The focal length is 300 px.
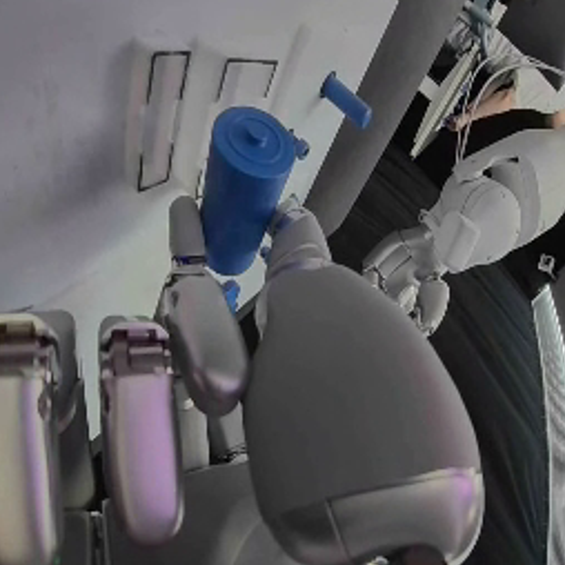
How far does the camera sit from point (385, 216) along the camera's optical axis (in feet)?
5.331

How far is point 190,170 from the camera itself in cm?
14.8

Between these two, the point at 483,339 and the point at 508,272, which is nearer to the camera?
the point at 483,339

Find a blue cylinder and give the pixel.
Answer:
(245,183)

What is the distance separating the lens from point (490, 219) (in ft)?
0.989

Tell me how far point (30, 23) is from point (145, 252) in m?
0.135

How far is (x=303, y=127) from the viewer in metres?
0.250

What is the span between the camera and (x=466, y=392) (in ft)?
3.724

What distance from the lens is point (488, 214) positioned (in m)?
0.302

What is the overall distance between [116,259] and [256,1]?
141 mm

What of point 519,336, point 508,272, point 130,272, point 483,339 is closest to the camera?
point 130,272

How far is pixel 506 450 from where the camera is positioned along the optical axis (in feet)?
3.665

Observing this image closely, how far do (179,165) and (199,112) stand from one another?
25 millimetres

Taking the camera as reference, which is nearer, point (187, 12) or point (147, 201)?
point (187, 12)

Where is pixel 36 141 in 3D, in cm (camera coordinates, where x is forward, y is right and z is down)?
(8.3, -9.0, -4.3)

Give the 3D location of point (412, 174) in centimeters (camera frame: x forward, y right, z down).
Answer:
(204.6, 95.9, -62.8)

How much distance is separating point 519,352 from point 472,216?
197.4cm

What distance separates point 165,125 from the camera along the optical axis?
0.120 m
